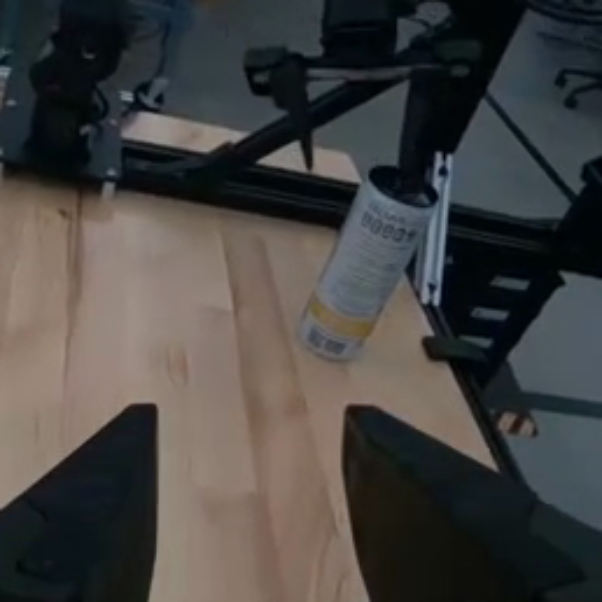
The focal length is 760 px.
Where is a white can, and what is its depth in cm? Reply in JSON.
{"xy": [390, 213], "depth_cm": 54.7}
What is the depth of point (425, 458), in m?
0.086
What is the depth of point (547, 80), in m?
4.473
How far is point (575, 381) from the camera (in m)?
2.224
